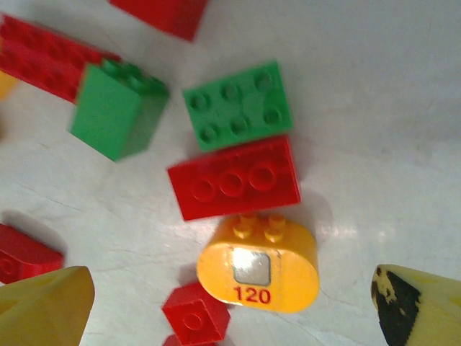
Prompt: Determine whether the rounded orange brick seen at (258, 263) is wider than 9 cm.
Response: no

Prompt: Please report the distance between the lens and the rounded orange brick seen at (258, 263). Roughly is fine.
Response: From where the picture was taken, the rounded orange brick seen at (258, 263) is about 14 cm away.

